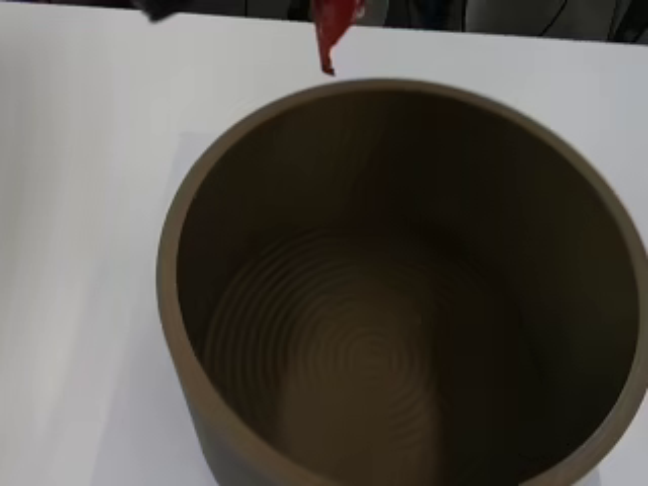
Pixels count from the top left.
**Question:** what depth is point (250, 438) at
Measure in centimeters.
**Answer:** 16.5 cm

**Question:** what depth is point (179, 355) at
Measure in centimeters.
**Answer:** 17.8 cm

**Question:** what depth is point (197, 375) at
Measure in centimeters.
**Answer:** 17.4 cm

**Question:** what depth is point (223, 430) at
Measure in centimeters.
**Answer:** 16.6 cm

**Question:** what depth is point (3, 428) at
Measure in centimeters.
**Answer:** 27.0 cm

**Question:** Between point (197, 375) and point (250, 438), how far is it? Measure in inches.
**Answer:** 0.9 in

